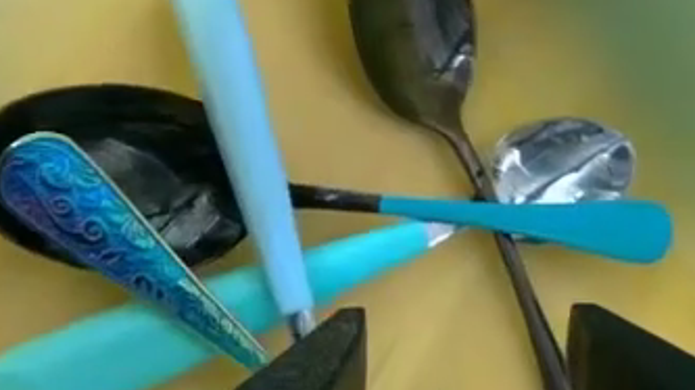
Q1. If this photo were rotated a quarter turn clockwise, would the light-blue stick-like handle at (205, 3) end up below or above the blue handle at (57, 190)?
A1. Below

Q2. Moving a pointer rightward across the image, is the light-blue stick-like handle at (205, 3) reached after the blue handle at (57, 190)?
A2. Yes

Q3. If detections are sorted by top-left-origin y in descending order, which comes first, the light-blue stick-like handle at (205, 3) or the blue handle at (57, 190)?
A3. The blue handle

